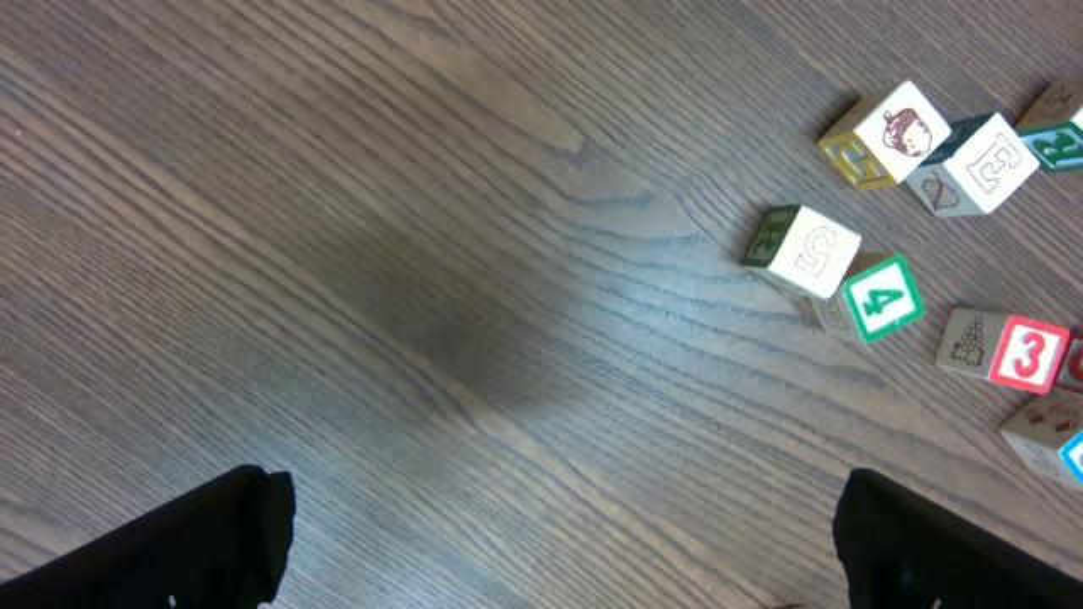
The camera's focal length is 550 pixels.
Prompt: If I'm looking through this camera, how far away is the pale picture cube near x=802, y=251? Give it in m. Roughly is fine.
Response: 0.23 meters

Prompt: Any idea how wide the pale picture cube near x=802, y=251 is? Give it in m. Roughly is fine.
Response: 0.04 meters

